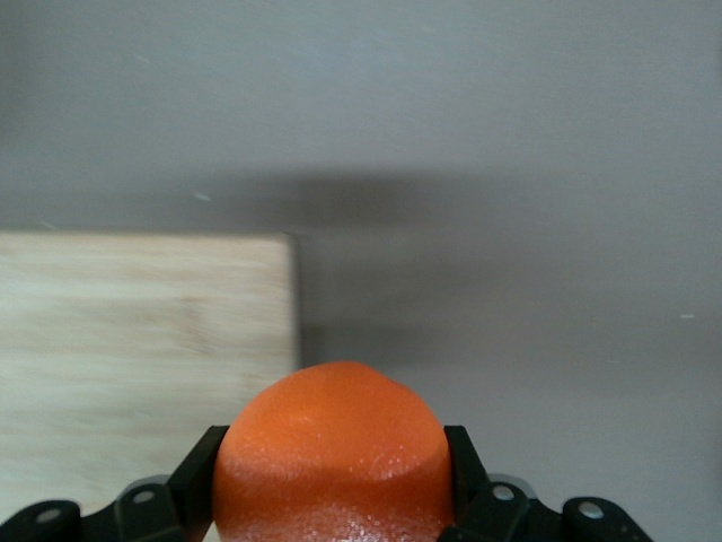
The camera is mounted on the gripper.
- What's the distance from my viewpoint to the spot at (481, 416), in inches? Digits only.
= 11.8
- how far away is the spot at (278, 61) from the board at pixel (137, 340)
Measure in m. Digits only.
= 0.175
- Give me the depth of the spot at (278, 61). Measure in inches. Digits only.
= 8.8
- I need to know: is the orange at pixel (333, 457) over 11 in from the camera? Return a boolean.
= False
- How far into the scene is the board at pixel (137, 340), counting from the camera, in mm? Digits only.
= 254
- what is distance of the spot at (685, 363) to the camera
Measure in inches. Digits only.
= 11.6
